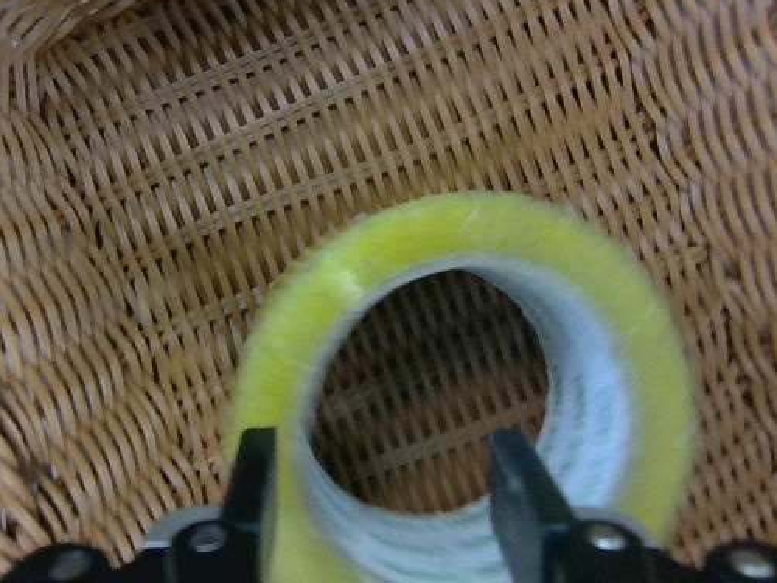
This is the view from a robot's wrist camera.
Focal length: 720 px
sensor-to-tape at (x=617, y=439) distance (cm): 20.2
lateral correction for the tape at (x=617, y=439) (cm; count right as positive): 6.9
